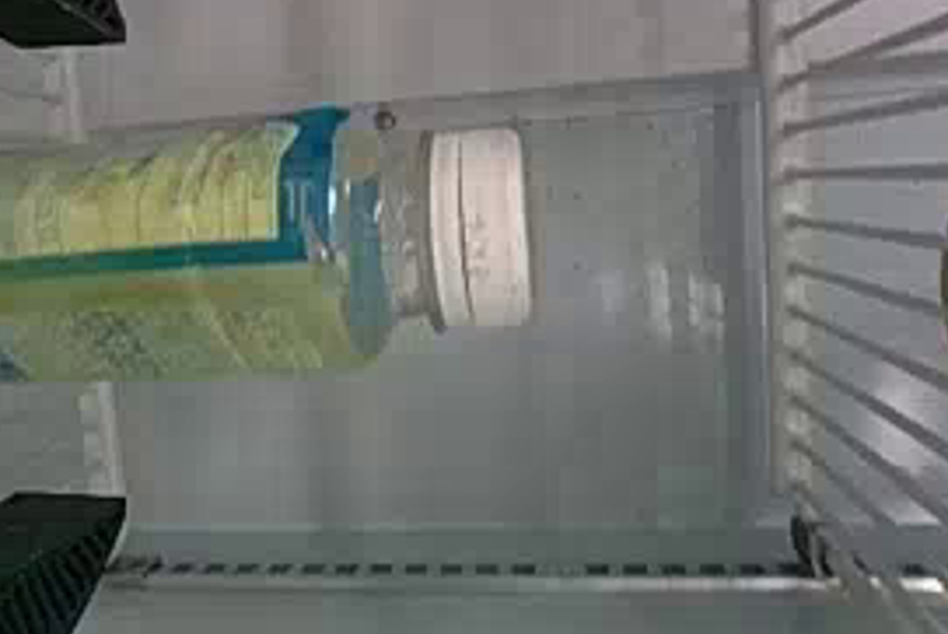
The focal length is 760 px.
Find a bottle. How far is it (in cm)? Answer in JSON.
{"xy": [225, 253], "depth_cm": 13.8}
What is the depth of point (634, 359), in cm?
31.1
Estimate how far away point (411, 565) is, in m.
0.304
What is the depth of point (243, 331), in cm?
14.3
